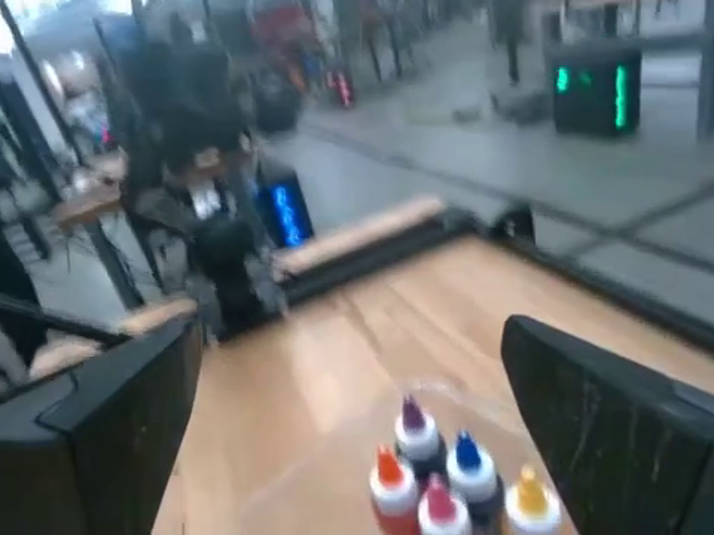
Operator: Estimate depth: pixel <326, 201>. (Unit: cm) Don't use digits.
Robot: three hundred forty-two centimetres
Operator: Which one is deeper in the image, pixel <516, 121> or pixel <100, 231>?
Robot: pixel <516, 121>
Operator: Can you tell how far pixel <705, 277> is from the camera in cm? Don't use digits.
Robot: one hundred eighty-three centimetres
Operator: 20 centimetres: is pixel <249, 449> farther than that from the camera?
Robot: yep
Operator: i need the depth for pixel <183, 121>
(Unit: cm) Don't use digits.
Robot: forty-six centimetres
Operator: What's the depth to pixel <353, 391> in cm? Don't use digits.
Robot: fifty-one centimetres
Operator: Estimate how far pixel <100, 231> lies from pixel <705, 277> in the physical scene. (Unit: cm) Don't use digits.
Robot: two hundred twenty-four centimetres
